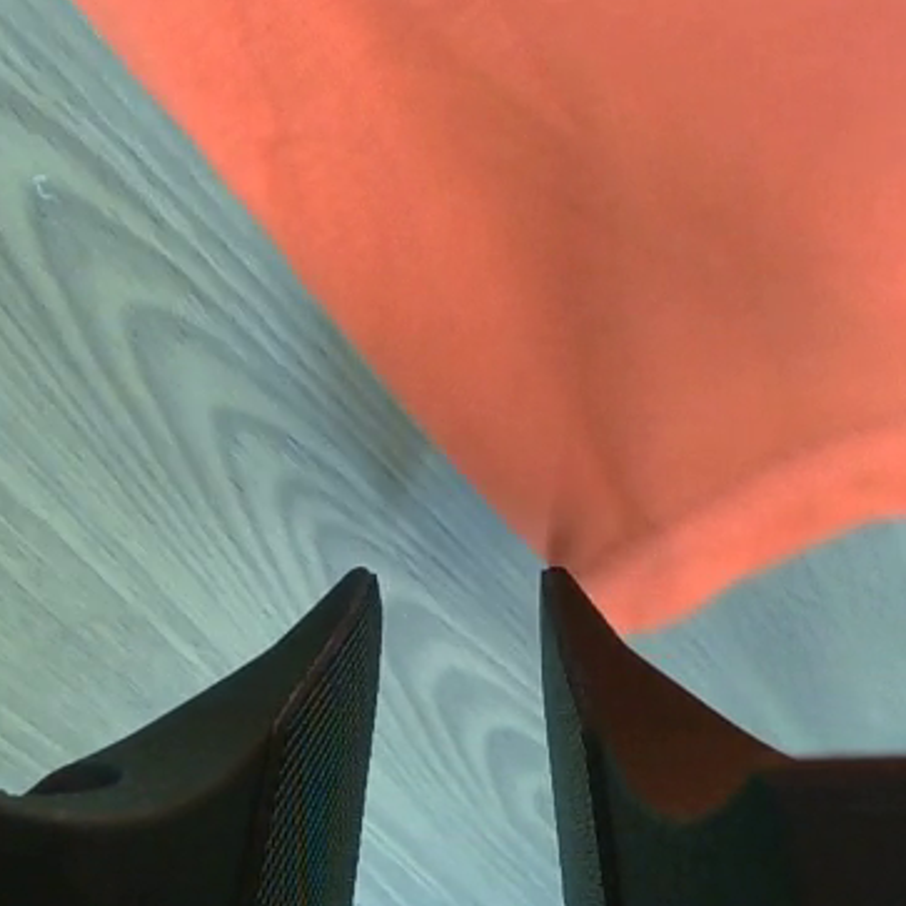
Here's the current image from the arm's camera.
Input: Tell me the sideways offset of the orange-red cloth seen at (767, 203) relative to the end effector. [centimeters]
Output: right: 3.9
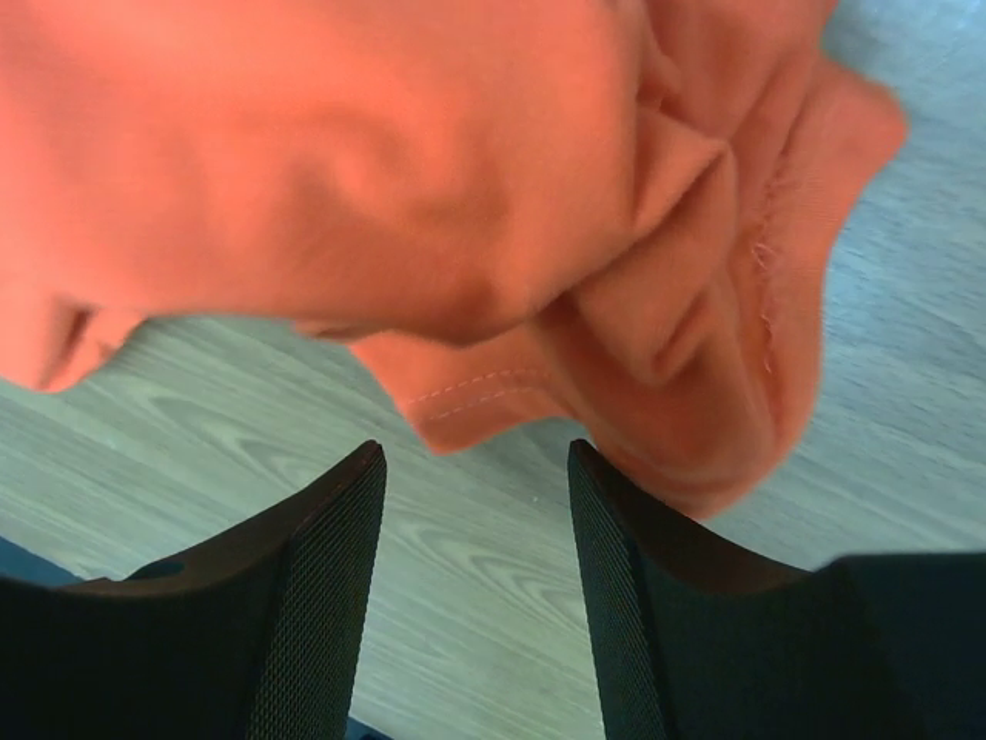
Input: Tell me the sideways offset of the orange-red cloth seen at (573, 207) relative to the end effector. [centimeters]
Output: right: 1.5
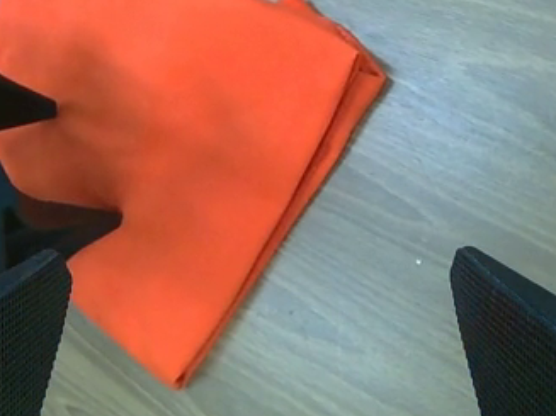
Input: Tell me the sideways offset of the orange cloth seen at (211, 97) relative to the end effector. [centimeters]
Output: left: 3.0
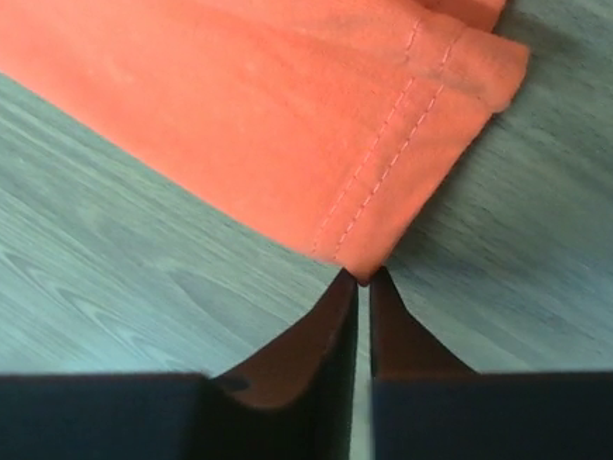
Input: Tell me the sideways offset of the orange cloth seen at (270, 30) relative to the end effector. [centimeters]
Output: left: 2.0
